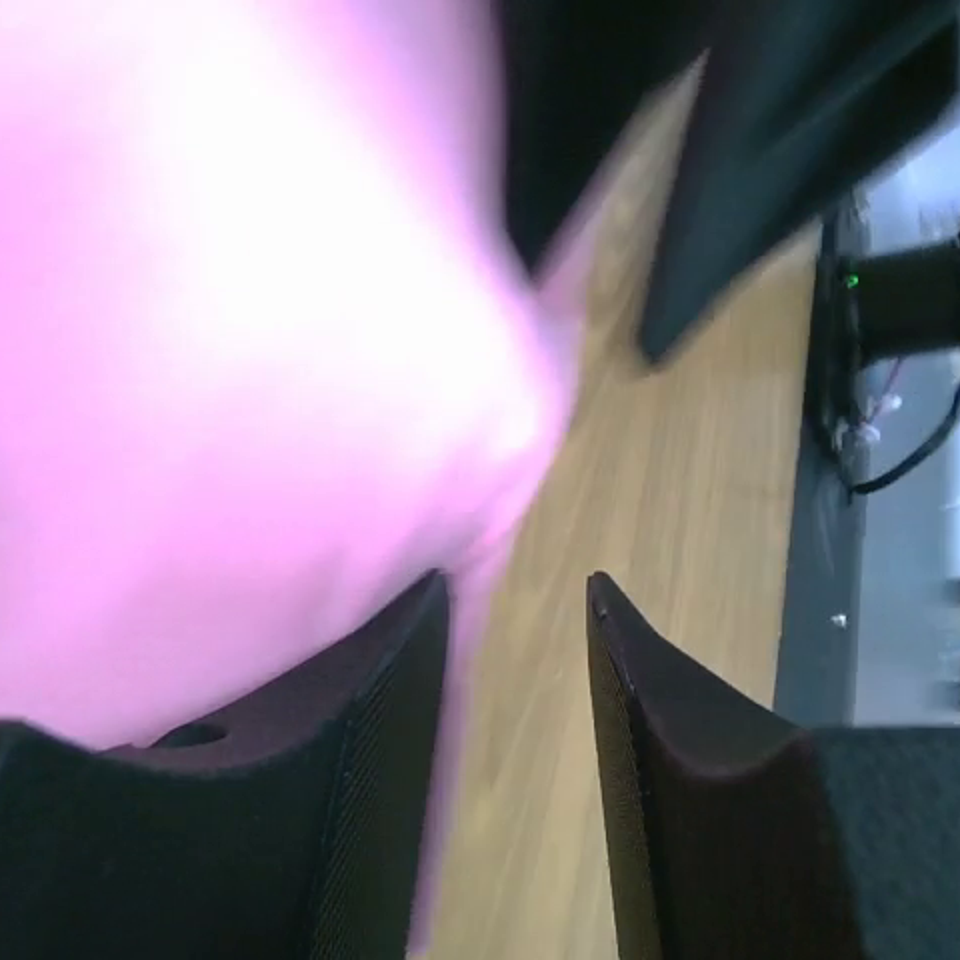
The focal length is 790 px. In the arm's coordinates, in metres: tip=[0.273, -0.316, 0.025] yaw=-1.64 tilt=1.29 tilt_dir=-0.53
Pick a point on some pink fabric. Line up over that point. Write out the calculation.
Pink fabric: pixel (239, 371)
Going straight down, the gripper lands at: (444, 578)
Offset right in the picture ≈ -0.053 m
Offset up in the picture ≈ 0.029 m
Picture right, in the arm's axes = (cos(yaw), sin(yaw)) = (cos(-1.64), sin(-1.64)) = (-0.069, -0.998)
Picture up, in the arm's axes = (-sin(yaw), cos(yaw)) = (0.998, -0.069)
Move = offset right × picture right + offset up × picture up = -0.053 × (-0.069, -0.998) + 0.029 × (0.998, -0.069) = (0.033, 0.051) m
Goal = tip + move = (0.273, -0.316) + (0.033, 0.051) = (0.306, -0.265) m
Length of the move = √(0.033² + 0.051²) = 0.061 m
Lined up before the move (within 0.02 m)? 0.061 ≥ 0.02, so no
